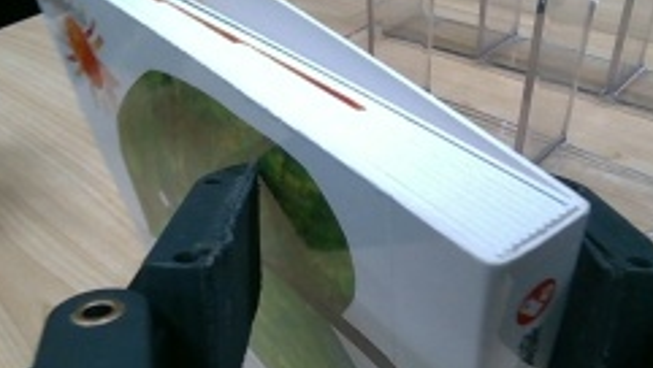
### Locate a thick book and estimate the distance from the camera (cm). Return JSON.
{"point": [307, 223], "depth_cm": 9.4}

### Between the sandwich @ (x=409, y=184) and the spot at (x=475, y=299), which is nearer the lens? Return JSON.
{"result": null}

